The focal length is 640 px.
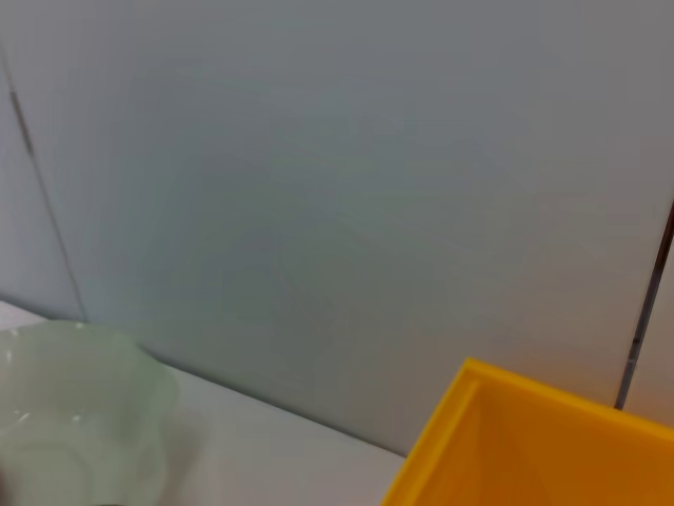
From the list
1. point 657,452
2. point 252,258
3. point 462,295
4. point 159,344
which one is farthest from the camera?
point 159,344

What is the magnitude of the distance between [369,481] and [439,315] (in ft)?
0.416

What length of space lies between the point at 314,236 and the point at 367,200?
0.046 metres

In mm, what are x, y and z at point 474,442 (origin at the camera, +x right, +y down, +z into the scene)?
(64, 92, 315)

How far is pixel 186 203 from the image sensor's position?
0.401m

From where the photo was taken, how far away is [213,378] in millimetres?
483

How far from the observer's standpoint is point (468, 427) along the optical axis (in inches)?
11.89

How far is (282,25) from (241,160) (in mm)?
83

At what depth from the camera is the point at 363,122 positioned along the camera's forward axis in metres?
0.310

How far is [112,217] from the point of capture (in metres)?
0.444

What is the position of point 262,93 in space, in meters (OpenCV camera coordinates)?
(-0.042, -0.083, 0.331)

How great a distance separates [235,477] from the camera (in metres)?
0.407

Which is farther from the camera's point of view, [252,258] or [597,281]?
[252,258]

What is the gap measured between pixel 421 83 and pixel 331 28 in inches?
1.96

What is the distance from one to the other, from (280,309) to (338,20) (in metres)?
0.187

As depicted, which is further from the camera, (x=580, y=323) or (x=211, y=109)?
(x=211, y=109)

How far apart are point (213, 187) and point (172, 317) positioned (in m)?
0.133

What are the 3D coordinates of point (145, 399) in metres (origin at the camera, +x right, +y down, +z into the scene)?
(-0.127, 0.092, 0.410)

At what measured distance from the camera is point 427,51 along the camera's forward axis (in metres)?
0.278

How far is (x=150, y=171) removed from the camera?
0.402m

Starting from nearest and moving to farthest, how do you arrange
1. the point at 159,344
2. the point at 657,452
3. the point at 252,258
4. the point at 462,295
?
the point at 657,452 → the point at 462,295 → the point at 252,258 → the point at 159,344

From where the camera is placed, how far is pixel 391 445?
1.371 ft

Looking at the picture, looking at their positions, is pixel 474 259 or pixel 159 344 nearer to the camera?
pixel 474 259
